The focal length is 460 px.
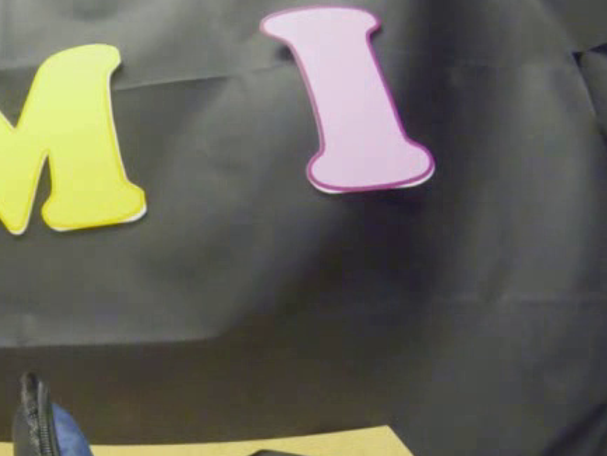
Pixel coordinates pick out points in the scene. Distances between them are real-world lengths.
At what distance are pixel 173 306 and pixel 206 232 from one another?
0.381 ft

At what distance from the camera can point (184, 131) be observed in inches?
23.38

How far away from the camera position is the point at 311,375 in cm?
60.1

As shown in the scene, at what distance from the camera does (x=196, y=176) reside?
1.918 ft

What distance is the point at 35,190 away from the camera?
1.890 ft

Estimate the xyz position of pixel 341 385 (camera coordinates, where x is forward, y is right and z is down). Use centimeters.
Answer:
(61.1, 6.3, 23.3)

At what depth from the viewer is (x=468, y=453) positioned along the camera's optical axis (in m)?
0.60

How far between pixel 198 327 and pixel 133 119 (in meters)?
0.33

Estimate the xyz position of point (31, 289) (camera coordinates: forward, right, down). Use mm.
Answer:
(552, -372, 88)

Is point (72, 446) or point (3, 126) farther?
point (3, 126)

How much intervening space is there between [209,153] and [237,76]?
135 mm

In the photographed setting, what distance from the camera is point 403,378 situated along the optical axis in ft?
2.03

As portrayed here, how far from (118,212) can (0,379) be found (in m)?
0.34

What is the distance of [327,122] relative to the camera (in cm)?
59.1

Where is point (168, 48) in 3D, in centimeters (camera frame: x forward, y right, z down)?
(61.6, -15.8, -30.2)

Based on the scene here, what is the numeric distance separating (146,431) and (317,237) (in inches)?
15.19

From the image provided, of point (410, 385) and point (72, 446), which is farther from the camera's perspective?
point (410, 385)

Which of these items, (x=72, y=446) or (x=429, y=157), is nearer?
(x=72, y=446)

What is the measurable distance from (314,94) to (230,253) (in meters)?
0.26

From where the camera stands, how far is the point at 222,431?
1.926 feet

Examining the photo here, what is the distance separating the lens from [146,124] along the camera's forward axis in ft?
1.95
